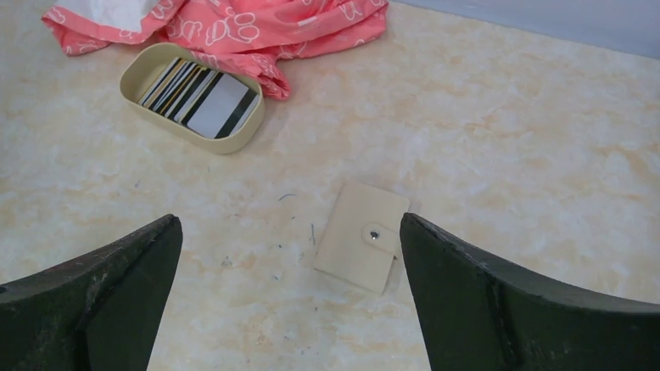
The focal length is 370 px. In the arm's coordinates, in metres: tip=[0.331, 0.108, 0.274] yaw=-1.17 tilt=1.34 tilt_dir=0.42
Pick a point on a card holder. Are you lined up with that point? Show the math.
Card holder: at (204, 103)
Where the gripper would land, going straight down: (313, 304)
Gap right in the image ≈ -0.131 m
Gap up in the image ≈ 0.227 m
Image right, in the arm's axes = (cos(yaw), sin(yaw)) = (cos(-1.17), sin(-1.17)) = (0.390, -0.921)
Image up, in the arm's axes = (-sin(yaw), cos(yaw)) = (0.921, 0.390)
Move = gap right × image right + gap up × image up = -0.131 × (0.390, -0.921) + 0.227 × (0.921, 0.390) = (0.158, 0.209) m
New position = tip + move = (0.331, 0.108) + (0.158, 0.209) = (0.489, 0.317) m
Length of the move = √(0.158² + 0.209²) = 0.262 m
Lined up (within 0.02 m)? 0.262 ≥ 0.02, so no
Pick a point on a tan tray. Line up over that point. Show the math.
Tan tray: at (148, 64)
Where the gripper would land, going straight down: (313, 304)
Gap right in the image ≈ -0.220 m
Gap up in the image ≈ 0.303 m
Image right, in the arm's axes = (cos(yaw), sin(yaw)) = (cos(-1.17), sin(-1.17)) = (0.390, -0.921)
Image up, in the arm's axes = (-sin(yaw), cos(yaw)) = (0.921, 0.390)
Move = gap right × image right + gap up × image up = -0.220 × (0.390, -0.921) + 0.303 × (0.921, 0.390) = (0.193, 0.321) m
New position = tip + move = (0.331, 0.108) + (0.193, 0.321) = (0.524, 0.429) m
Length of the move = √(0.193² + 0.321²) = 0.375 m
Lined up to begin with (within 0.02 m)? 0.375 ≥ 0.02, so no
